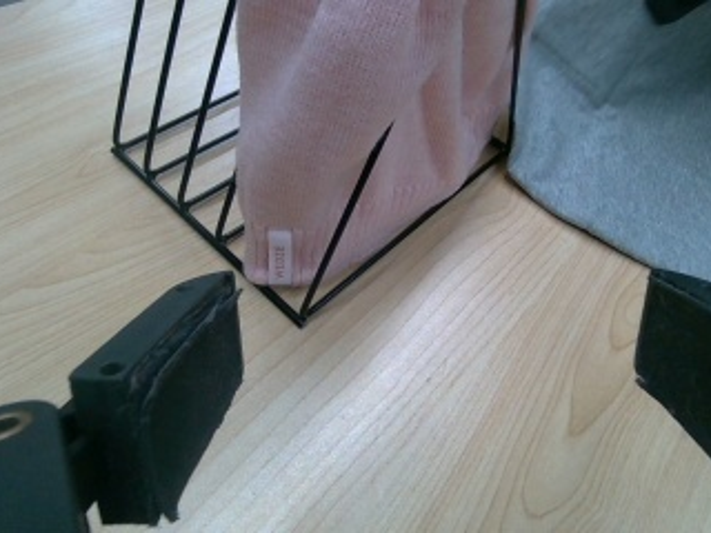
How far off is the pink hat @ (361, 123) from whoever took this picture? 163 mm.
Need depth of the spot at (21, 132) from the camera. Roughly 294 mm.
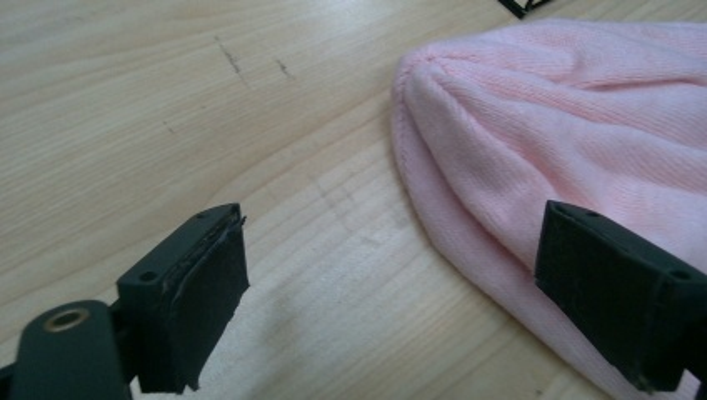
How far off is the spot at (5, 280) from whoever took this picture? 134 mm.
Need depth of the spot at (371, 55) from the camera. Roughly 191 mm.
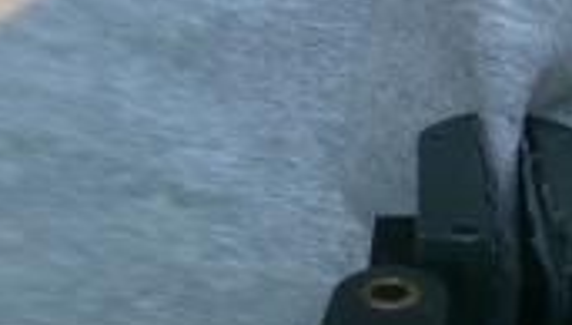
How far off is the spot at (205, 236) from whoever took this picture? 185 mm.
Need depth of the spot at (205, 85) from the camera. Roughly 194 mm.
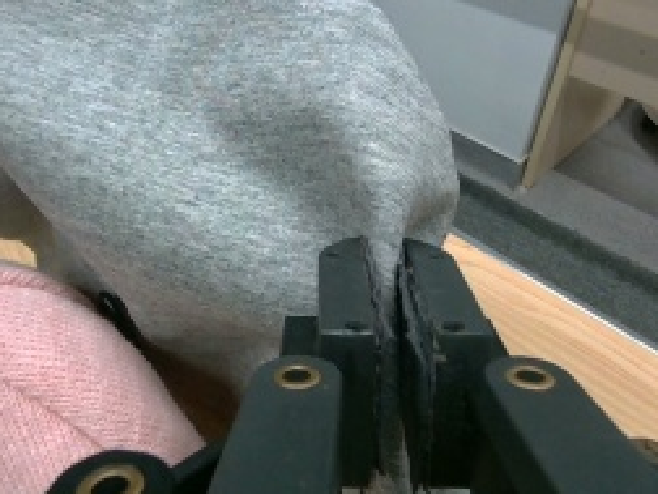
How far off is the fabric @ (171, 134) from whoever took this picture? 122 mm.
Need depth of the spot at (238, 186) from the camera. Roughly 119 mm.
